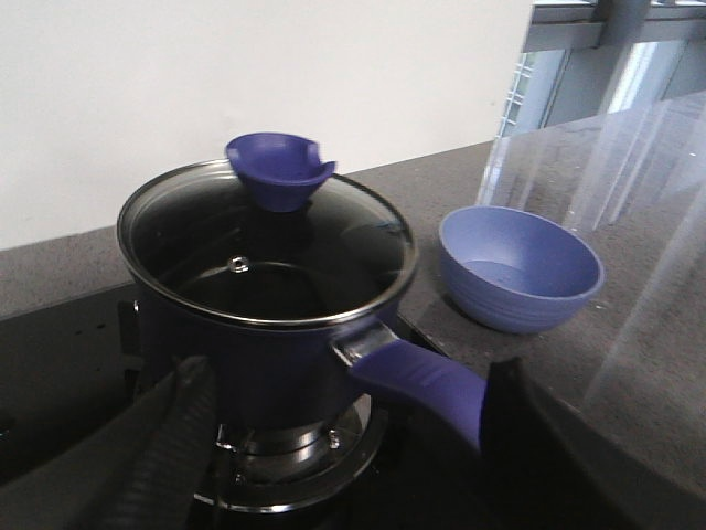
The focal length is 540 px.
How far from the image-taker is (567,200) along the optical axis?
2.425 feet

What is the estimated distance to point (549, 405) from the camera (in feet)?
0.288

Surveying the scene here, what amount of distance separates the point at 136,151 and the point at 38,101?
95 millimetres

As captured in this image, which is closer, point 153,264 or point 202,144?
point 153,264

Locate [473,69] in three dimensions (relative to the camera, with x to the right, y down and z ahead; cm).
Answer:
(17.2, -25.0, 78.5)

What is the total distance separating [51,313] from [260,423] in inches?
9.60

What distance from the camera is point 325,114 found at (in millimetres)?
651

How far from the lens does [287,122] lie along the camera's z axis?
62.0cm

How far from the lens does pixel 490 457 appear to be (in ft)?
0.322

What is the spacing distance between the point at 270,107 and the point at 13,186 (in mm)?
256

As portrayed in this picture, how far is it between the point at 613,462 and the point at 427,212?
0.589 meters

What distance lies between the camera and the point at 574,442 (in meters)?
0.079

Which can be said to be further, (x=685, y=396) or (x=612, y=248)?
(x=612, y=248)

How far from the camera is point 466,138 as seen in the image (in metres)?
0.863

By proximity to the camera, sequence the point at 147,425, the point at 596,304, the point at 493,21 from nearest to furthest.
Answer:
the point at 147,425
the point at 596,304
the point at 493,21

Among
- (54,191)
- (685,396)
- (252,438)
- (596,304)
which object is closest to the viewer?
(252,438)

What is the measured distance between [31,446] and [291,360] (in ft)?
0.655

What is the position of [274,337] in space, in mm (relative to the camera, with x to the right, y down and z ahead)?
(-37, 44, 255)

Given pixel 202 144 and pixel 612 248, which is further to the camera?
pixel 612 248

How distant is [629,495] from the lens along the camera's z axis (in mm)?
67

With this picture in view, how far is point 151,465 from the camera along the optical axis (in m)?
0.076

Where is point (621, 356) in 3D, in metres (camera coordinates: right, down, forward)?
(0.239, 0.101, 0.489)

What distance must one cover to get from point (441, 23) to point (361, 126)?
0.541 feet
